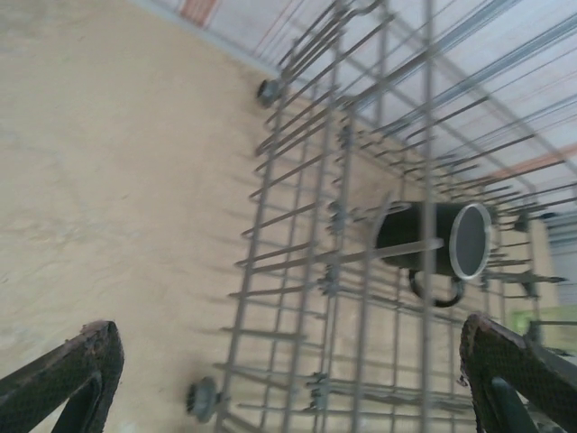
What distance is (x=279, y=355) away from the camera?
0.37 meters

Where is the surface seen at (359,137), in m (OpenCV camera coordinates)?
(0.110, -0.113, 0.521)

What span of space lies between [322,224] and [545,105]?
37.8 centimetres

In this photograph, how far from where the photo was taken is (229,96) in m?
0.41

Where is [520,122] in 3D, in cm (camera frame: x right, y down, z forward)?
(36.7, -14.3, 54.1)

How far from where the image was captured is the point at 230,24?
432mm

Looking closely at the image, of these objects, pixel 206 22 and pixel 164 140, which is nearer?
pixel 164 140

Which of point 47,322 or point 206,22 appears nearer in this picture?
point 47,322

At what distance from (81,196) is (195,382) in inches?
7.61

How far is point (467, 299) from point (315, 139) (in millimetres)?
358

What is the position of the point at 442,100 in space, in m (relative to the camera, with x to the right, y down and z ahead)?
(0.233, -0.168, 0.517)

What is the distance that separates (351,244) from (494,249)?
1.021 ft

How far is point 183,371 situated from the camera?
0.31 meters

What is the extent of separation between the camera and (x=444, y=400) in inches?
18.88

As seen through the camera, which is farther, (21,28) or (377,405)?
(377,405)

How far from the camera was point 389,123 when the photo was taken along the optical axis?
56.9cm

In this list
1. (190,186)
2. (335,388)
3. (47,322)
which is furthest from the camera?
(335,388)

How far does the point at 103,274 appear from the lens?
29.8 centimetres

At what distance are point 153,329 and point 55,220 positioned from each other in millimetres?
124

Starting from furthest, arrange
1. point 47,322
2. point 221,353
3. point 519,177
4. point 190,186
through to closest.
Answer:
1. point 519,177
2. point 190,186
3. point 221,353
4. point 47,322

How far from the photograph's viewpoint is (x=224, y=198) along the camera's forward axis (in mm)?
378

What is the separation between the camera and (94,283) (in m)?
0.29

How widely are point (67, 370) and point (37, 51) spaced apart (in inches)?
13.67
